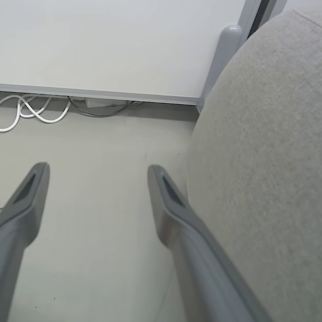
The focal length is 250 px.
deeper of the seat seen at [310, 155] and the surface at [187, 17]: the surface at [187, 17]
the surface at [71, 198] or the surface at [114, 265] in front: the surface at [114, 265]
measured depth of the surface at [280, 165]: 17.1 centimeters
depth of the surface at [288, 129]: 17.4 centimeters
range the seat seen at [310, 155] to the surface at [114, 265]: 30.8 centimeters
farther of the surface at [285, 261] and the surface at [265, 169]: the surface at [265, 169]
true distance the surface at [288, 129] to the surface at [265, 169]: 2.9 centimeters
